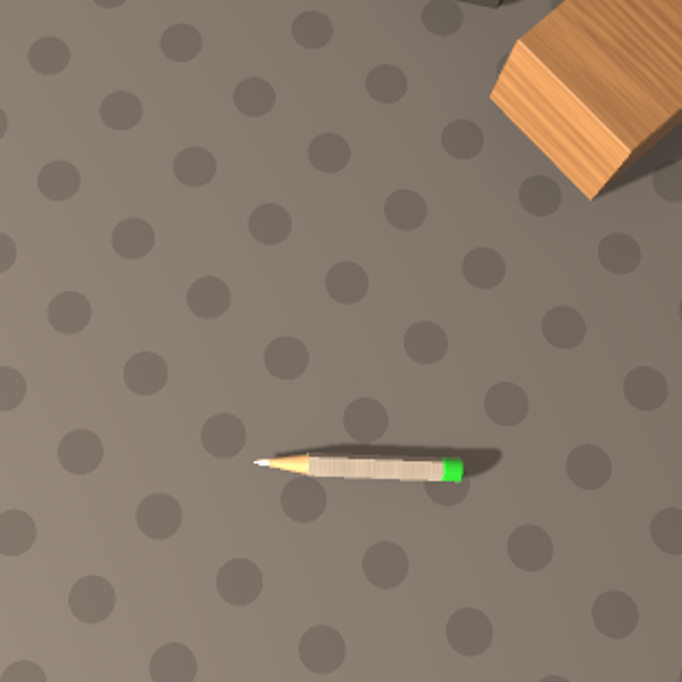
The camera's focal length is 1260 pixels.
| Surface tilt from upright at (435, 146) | 90° |
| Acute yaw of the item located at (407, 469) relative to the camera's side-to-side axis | 1° |
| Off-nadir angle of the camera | 13° |
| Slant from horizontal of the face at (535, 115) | 90° |
